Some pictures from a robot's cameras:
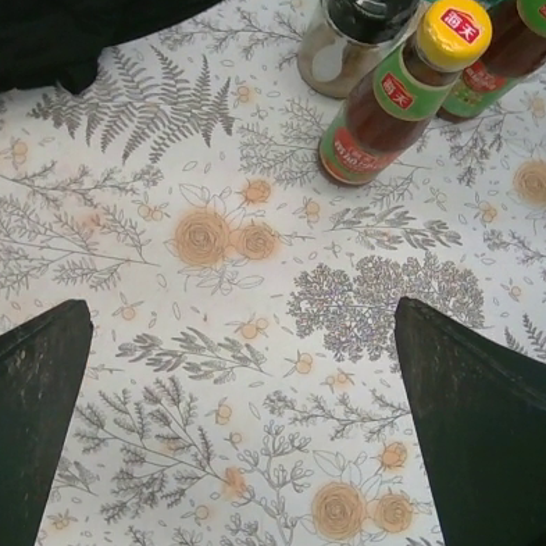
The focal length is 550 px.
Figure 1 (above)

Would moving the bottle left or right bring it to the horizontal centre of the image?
Left.
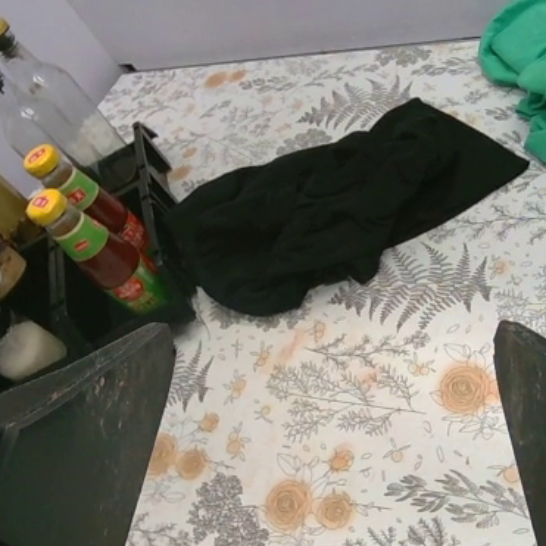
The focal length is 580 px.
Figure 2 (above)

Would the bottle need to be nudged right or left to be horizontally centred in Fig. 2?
Right.
